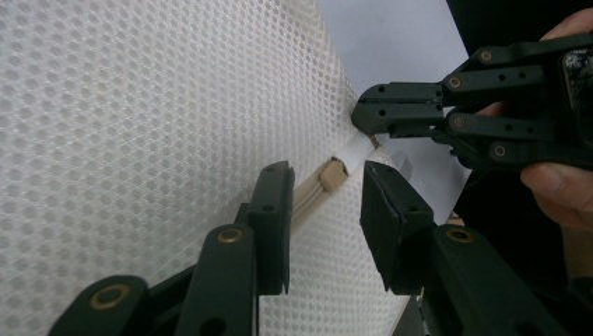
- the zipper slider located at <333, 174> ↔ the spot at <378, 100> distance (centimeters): 5
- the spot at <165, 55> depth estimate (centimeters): 10
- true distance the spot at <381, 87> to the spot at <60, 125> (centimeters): 13
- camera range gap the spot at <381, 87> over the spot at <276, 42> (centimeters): 2
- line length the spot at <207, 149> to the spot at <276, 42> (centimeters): 6
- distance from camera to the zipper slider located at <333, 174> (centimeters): 14
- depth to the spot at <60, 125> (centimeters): 7
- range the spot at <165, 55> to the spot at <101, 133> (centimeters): 4
